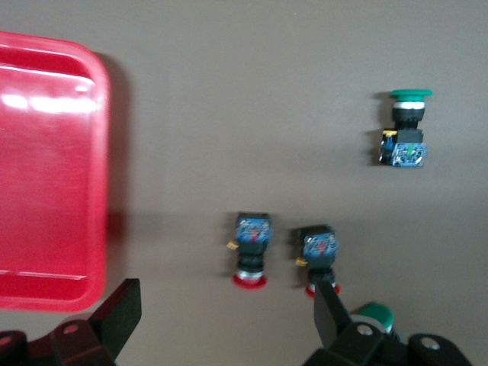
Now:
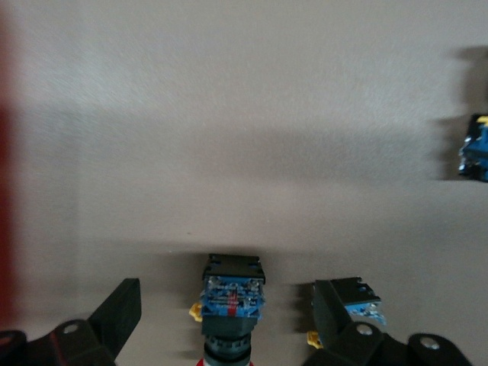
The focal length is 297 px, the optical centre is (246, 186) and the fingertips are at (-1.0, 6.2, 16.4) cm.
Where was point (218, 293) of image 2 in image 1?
[246, 228]
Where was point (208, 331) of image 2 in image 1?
[240, 251]
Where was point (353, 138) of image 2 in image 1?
[319, 143]
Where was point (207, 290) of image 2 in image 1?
[240, 227]
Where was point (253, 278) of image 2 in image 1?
[266, 219]
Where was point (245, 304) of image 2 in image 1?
[261, 234]
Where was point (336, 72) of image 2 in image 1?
[308, 107]
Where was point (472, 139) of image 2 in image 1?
[384, 142]
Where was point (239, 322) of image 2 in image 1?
[257, 245]
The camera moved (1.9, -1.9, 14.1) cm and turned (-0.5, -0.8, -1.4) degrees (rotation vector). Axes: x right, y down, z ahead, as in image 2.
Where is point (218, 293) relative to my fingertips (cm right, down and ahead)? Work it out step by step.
Same point in image 1: (246, 228)
Lens distortion: small
With the camera's turn undone = (246, 228) rotated by (0.5, 0.8, 1.4) degrees = (249, 225)
Disparity in y = 225 − 293 = -68 px
Pixels from centre = 225 − 186 = 39 px
Depth = (focal length × move down − pixels from centre × move ahead) ÷ disparity = (297 × (-1.9) − 39 × 14.1) ÷ (-68) = (-564.3 − 549.9) ÷ (-68) = -1114.2 ÷ (-68) = 16.4 cm
Right of the camera = (x − centre x) × depth ÷ focal length = (218 − 246) × 16.4 ÷ 297 = -1.5 cm
Down from the camera = (y − centre y) × depth ÷ focal length = (293 − 186) × 16.4 ÷ 297 = 5.9 cm
From the fingertips = (right, down, depth) − fingertips = (-1.5, 5.9, 16.4) − (-1.0, 6.2, 16.4) = (-0.5, -0.3, 0.0) cm
Between the fingers? yes
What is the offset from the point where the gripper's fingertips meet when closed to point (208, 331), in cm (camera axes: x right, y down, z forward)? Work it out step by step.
Same point in image 1: (240, 251)
Lens distortion: small
With the camera's turn undone = (240, 251) rotated by (0.5, 0.8, 1.4) degrees = (243, 248)
Disparity in y = 248 − 331 = -83 px
Pixels from centre = 248 − 186 = 62 px
Depth = (focal length × move down − pixels from centre × move ahead) ÷ disparity = (297 × (-1.9) − 62 × 14.1) ÷ (-83) = (-564.3 − 874.2) ÷ (-83) = -1438.5 ÷ (-83) = 17.3 cm
Right of the camera = (x − centre x) × depth ÷ focal length = (208 − 246) × 17.3 ÷ 297 = -2.2 cm
Down from the camera = (y − centre y) × depth ÷ focal length = (331 − 186) × 17.3 ÷ 297 = 8.4 cm
From the fingertips = (right, down, depth) − fingertips = (-2.2, 8.4, 17.3) − (-1.0, 6.2, 16.4) = (-1.2, 2.2, 0.9) cm
Between the fingers? no
